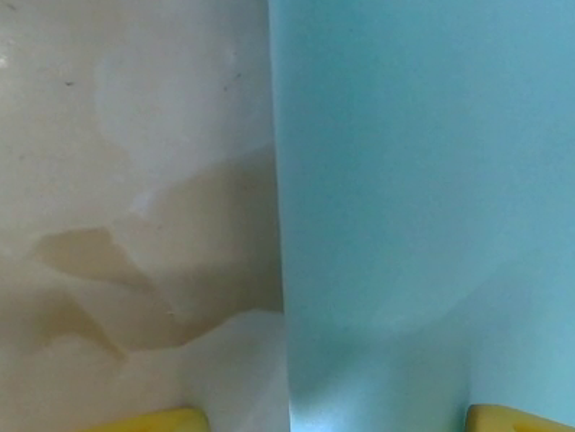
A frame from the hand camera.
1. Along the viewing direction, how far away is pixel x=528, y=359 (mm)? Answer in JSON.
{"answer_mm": 105}
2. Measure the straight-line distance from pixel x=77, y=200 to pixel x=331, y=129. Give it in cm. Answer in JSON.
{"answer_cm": 3.5}
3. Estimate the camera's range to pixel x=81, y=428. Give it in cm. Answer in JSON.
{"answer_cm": 8.6}
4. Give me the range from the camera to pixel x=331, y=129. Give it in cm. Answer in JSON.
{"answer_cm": 8.0}
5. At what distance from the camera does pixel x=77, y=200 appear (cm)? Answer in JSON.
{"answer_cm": 7.5}
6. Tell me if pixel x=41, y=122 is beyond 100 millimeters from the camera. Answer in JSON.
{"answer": false}
